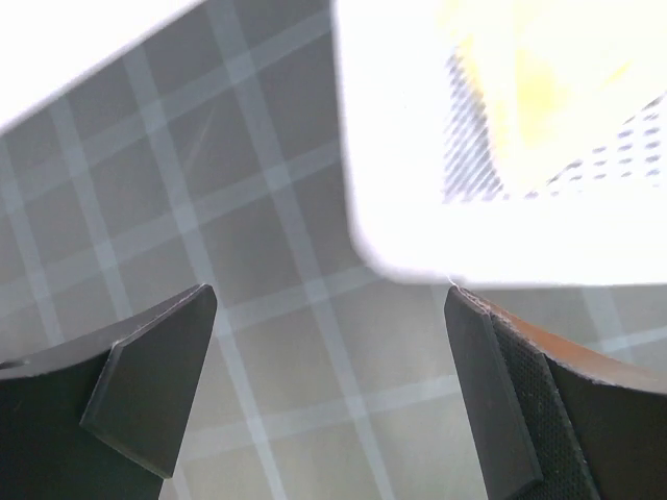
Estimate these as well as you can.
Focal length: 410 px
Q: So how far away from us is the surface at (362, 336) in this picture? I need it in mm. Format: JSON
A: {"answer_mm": 353}
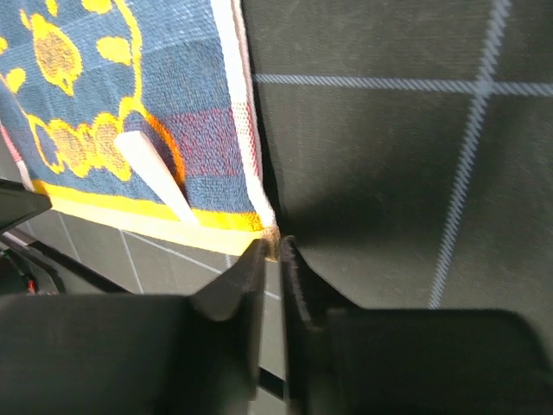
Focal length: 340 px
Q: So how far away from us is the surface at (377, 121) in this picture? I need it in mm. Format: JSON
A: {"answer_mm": 106}
